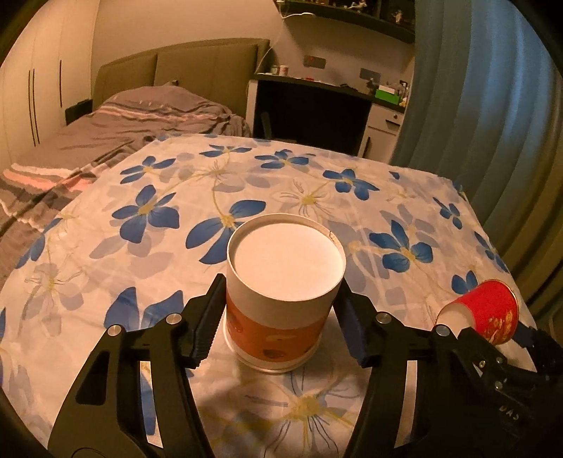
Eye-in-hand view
What's the z-distance of the dark desk at (310,106) from the camera? A rough figure will do. Answer: 48 inches
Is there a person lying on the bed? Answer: No, nobody is lying on the bed.
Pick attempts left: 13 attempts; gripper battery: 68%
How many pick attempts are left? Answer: There are 13 attempts left.
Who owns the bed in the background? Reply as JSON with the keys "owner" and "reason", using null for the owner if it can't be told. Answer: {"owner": null, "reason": "The photo does not show who owns the bed."}
Can you see whether the flowered tablecloth at (211,197) or the bed at (106,134) is farther from the camera? Answer: the bed
Checking: how far is the point at (302,317) from the flowered tablecloth at (211,197)? A rough figure will do. Answer: 9 inches
Based on this photo, what's the distance between the bed at (106,134) and the dark desk at (310,106)? A rough figure will do. Answer: 51 inches
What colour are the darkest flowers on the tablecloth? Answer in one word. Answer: Blue
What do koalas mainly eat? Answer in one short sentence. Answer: Koalas mainly eat eucalyptus leaves.
